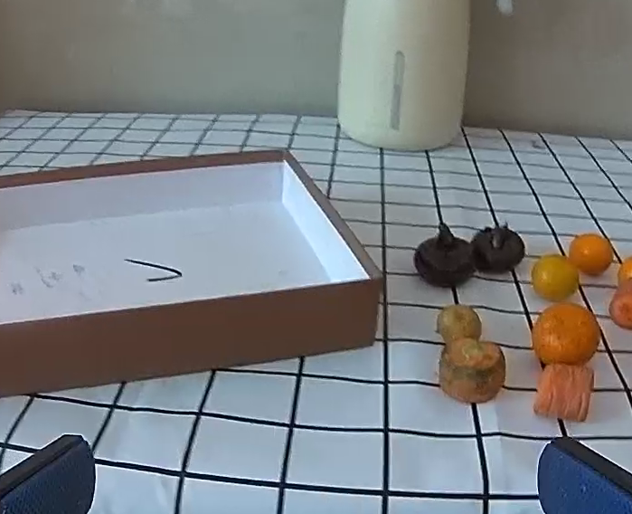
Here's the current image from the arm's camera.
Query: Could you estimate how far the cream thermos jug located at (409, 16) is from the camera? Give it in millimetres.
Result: About 613 millimetres.
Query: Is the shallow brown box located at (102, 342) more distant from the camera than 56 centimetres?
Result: No.
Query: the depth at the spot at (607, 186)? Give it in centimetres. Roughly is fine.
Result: The depth is 62 centimetres.
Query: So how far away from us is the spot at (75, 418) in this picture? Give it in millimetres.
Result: It's 322 millimetres away.
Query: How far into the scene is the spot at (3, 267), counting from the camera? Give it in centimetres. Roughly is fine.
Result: Roughly 44 centimetres.
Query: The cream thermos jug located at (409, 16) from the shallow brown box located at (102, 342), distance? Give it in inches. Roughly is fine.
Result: Around 17 inches, point to point.
